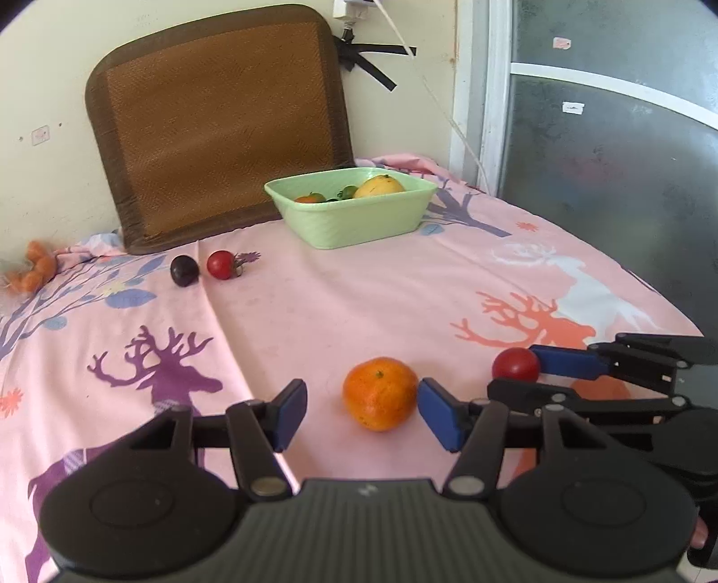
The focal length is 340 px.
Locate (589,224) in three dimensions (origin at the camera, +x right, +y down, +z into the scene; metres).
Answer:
(0.372, -0.140, 0.460)

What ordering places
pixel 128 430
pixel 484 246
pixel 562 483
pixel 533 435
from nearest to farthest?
pixel 562 483 < pixel 533 435 < pixel 128 430 < pixel 484 246

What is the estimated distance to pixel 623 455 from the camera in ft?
0.18

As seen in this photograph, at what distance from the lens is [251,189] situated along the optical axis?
472mm

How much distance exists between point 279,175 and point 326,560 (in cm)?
52.7

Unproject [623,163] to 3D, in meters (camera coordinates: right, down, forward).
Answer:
(0.386, -0.218, 0.359)

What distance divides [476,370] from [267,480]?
170mm

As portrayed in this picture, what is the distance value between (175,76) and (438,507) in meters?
0.53

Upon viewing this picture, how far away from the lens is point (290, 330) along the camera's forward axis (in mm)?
231

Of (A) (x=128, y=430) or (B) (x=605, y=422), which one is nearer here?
(B) (x=605, y=422)

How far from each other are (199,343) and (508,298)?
0.811ft

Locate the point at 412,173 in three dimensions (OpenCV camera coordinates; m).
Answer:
(0.084, -0.252, 0.587)

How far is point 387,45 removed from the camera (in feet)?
1.50

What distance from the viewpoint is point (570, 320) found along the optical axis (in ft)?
0.80

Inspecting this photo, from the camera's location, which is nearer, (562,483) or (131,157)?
(562,483)

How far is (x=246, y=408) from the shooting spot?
0.313 ft

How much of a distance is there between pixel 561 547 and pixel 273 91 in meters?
0.55

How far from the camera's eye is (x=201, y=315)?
24.2 cm

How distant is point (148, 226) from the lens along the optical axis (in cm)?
41.2

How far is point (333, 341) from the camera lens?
224 mm

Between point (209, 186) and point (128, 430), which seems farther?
point (209, 186)

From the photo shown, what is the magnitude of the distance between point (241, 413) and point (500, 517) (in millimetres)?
76

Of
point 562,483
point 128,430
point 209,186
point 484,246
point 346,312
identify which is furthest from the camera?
point 209,186
